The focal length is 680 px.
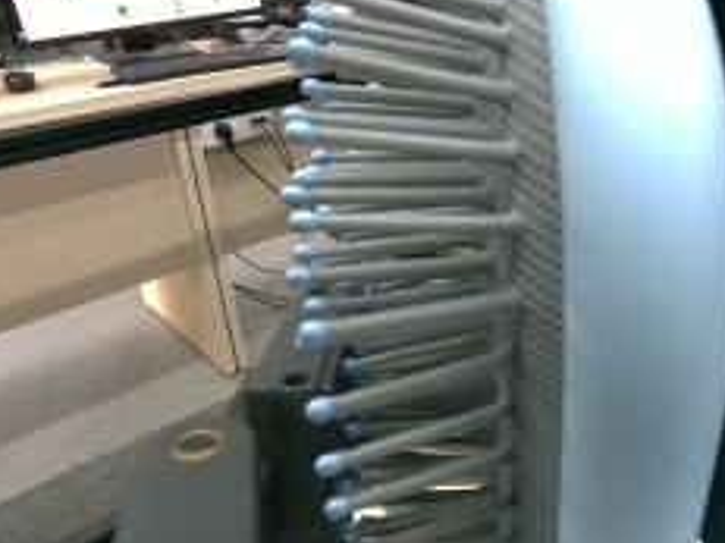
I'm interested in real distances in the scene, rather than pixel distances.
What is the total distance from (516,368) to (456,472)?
0.01m

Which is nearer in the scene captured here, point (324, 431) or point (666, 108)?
point (666, 108)

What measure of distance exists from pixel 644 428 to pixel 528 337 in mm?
17

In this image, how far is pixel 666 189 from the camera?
5.6 cm

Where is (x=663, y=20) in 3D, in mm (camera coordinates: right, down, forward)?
(27, -22, 58)

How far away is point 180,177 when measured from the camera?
161.1 cm

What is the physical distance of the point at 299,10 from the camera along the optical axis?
2.06 metres

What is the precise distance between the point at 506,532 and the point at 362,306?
0.03 meters

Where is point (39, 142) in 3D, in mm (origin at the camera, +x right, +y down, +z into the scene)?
(-418, -168, 943)

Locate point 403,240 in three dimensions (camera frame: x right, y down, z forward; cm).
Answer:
(0.5, -0.4, 8.0)

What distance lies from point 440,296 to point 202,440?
0.102ft

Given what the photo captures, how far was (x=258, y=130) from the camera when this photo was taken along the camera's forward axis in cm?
167.0

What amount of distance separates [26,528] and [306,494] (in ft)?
5.15

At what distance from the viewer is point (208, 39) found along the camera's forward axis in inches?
76.78

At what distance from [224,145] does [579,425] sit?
1.62m

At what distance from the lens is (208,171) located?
163.6 cm

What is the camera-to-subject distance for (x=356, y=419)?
85 mm

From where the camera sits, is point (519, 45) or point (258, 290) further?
point (258, 290)

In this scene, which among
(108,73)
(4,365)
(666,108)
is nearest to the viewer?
(666,108)

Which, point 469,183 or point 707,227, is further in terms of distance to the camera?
point 469,183

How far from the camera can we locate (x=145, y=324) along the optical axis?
2149mm

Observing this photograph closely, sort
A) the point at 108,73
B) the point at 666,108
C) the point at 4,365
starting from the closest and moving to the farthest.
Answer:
the point at 666,108 < the point at 108,73 < the point at 4,365

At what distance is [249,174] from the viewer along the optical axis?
1.70 meters
